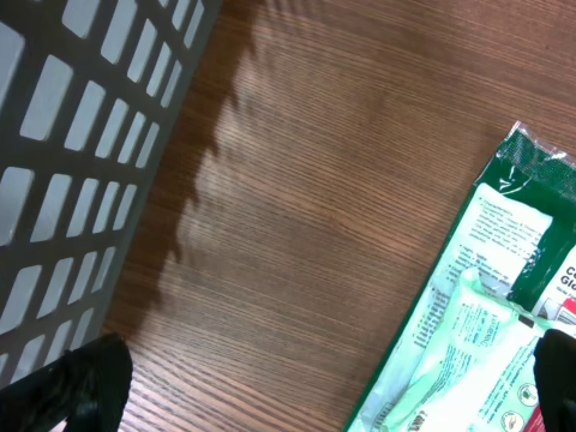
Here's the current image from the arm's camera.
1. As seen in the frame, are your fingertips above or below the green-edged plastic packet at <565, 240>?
below
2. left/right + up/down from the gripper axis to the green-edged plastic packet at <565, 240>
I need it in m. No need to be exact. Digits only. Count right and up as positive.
0.15, -0.05
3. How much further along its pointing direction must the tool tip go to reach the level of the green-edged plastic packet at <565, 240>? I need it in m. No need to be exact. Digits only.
0.15
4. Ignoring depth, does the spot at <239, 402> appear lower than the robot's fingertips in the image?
yes
